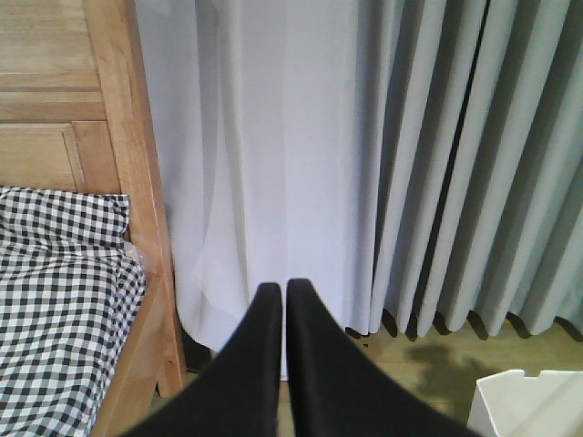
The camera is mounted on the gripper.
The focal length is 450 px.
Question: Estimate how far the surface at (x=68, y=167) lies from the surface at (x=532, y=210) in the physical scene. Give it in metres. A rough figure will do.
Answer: Approximately 1.07 m

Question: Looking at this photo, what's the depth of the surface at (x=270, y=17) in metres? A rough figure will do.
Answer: Approximately 0.83 m

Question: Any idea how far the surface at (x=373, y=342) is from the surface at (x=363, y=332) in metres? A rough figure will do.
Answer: Approximately 0.06 m

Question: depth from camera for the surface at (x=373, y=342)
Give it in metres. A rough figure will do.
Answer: Approximately 1.35 m

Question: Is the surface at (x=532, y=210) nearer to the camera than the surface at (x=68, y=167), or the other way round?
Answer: The surface at (x=68, y=167)

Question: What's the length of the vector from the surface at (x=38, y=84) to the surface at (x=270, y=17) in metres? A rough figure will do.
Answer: Approximately 0.42 m

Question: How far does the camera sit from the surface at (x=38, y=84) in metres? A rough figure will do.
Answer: Approximately 0.78 m

